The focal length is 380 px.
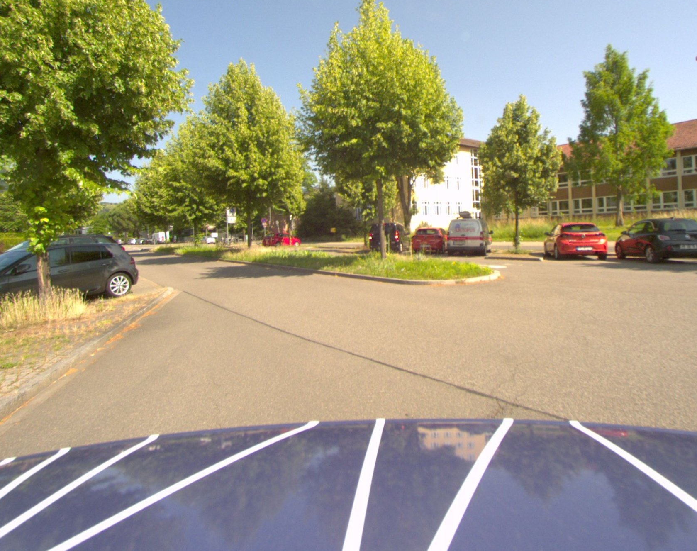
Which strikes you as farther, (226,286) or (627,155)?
(627,155)

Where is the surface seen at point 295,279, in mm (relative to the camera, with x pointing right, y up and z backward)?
(-1613, -86, -12183)

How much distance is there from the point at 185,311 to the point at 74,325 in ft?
6.27

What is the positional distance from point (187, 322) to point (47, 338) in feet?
6.56

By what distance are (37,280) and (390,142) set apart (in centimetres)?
885

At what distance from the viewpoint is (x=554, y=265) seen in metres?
12.8

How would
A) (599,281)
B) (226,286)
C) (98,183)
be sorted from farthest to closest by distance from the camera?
(226,286) → (599,281) → (98,183)

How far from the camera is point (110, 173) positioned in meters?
7.30

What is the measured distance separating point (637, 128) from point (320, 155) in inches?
1067

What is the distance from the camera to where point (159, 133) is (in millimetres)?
7377

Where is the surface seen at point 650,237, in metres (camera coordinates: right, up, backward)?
(9.43, 1.15, -10.89)

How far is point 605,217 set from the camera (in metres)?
42.6

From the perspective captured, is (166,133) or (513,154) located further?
(513,154)

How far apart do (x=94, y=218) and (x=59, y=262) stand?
117 inches

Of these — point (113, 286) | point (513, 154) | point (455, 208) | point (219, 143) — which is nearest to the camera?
point (113, 286)

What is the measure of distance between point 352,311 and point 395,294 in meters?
1.53

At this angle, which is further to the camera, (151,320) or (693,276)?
(693,276)

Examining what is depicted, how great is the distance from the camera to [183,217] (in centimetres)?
2815

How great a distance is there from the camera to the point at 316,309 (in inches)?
305

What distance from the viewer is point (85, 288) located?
952 cm

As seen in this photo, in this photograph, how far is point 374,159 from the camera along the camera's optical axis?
1018cm

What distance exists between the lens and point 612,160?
79.6ft

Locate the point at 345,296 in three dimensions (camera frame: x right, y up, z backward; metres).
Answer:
(-0.03, -0.45, -8.88)
